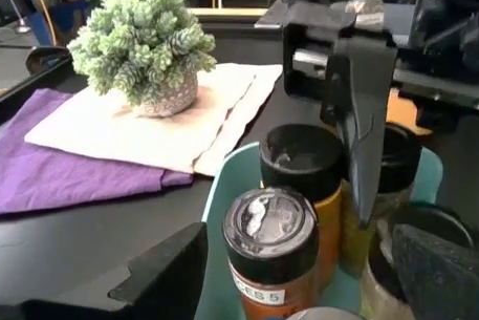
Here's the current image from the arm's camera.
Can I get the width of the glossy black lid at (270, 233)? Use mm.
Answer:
41mm.
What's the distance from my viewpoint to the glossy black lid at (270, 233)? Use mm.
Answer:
150mm.
